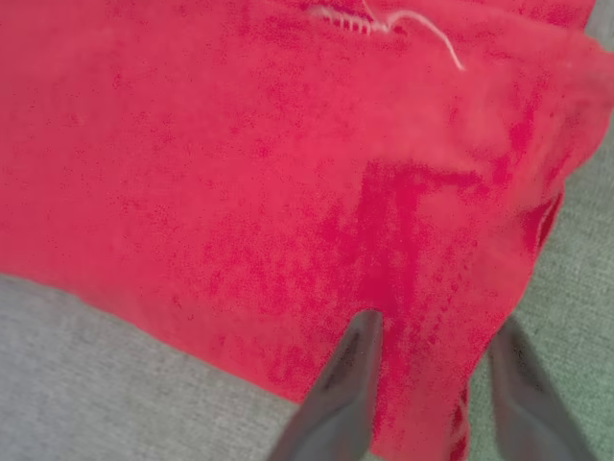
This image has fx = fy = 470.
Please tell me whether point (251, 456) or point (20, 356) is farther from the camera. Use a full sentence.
In terms of distance to the camera, between point (251, 456) and point (20, 356) the larger belongs to point (20, 356).
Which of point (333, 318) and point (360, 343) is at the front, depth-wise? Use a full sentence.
In the comparison between point (333, 318) and point (360, 343), the closer to the camera is point (360, 343).
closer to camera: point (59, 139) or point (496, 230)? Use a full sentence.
Of point (496, 230) and point (59, 139), the one nearer the lens is point (496, 230).
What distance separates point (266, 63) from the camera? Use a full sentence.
From where the picture was taken, point (266, 63) is about 12.5 cm away.
